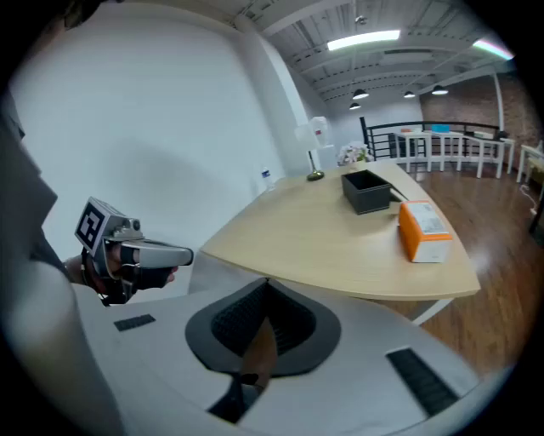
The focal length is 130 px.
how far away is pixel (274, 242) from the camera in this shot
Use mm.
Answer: about 489 millimetres
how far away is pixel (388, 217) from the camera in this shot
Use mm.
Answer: about 349 millimetres
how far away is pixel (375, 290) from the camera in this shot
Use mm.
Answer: about 211 millimetres
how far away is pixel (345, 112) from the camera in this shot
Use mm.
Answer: about 4082 millimetres
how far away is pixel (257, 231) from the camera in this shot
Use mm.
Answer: about 603 millimetres
